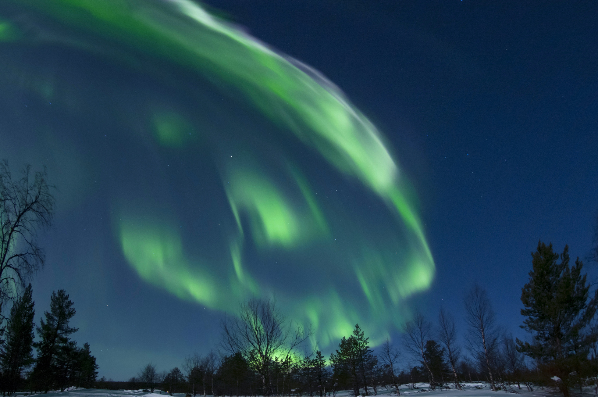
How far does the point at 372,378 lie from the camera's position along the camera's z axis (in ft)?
179

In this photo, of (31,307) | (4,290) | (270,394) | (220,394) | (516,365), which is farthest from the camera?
(220,394)

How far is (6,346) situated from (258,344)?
2498 cm

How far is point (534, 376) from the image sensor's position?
26.8 metres

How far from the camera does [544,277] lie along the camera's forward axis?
2588 cm

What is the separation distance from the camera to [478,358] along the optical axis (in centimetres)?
4025

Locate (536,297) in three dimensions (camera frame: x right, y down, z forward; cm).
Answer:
(2097, 872, 2584)

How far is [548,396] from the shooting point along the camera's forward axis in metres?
24.2

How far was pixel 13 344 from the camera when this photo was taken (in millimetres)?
30125

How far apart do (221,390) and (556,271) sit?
69.0 meters

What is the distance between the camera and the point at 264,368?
21.7m

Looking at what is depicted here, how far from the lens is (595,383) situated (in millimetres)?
22812

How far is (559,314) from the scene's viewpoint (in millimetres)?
24438

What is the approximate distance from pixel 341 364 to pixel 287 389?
12.2 m

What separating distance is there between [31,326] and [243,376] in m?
38.4

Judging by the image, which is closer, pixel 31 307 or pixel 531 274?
pixel 531 274

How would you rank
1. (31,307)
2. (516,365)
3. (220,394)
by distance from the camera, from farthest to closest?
(220,394) > (516,365) > (31,307)

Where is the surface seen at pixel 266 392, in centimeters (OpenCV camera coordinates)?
(-231, 1360, 2055)

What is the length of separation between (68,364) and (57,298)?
8907 mm

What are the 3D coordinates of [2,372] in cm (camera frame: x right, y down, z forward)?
(-2717, 1598, 2680)

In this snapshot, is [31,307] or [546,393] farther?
[31,307]

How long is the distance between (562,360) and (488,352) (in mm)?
18738

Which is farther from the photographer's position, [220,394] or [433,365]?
[220,394]
